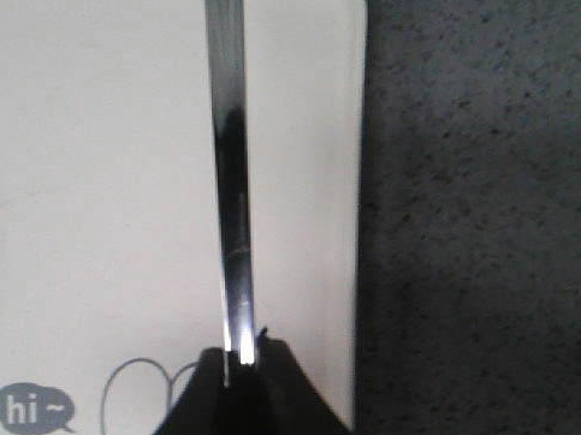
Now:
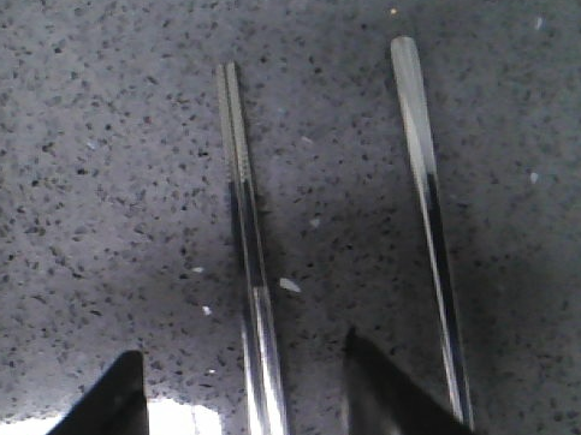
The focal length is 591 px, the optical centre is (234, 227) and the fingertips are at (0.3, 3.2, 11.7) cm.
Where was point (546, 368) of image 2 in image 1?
out of view
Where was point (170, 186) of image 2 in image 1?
out of view
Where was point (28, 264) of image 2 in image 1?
[431, 208]
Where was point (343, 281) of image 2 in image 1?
out of view
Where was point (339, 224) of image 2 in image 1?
out of view
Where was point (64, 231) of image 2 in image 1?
[471, 183]
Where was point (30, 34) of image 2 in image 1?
[460, 3]
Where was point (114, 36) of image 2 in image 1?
[544, 14]
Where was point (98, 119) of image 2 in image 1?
[518, 86]
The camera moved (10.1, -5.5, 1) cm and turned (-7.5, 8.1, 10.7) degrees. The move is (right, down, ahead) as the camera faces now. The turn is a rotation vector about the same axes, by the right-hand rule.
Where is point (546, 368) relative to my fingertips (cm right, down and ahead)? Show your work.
Match in image 1: out of view, so can't triangulate
Estimated depth ≈ 19.1 cm
Right of the camera = (x − centre x) × depth ÷ focal length = (546 − 234) × 19.1 ÷ 591 = 10.1 cm
Down from the camera = (y − centre y) × depth ÷ focal length = (368 − 227) × 19.1 ÷ 591 = 4.6 cm
Offset = (right, down, depth) − fingertips = (10.1, 4.6, 19.1) − (0.3, 3.2, 11.7) = (9.8, 1.4, 7.4) cm
Between the fingers? no
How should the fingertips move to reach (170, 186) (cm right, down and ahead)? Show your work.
Match in image 1: out of view, so can't triangulate
Estimated depth ≈ 19.7 cm
Right of the camera = (x − centre x) × depth ÷ focal length = (170 − 234) × 19.7 ÷ 591 = -2.1 cm
Down from the camera = (y − centre y) × depth ÷ focal length = (186 − 227) × 19.7 ÷ 591 = -1.4 cm
Offset = (right, down, depth) − fingertips = (-2.1, -1.4, 19.7) − (0.3, 3.2, 11.7) = (-2.4, -4.6, 8.0) cm
Between the fingers? no
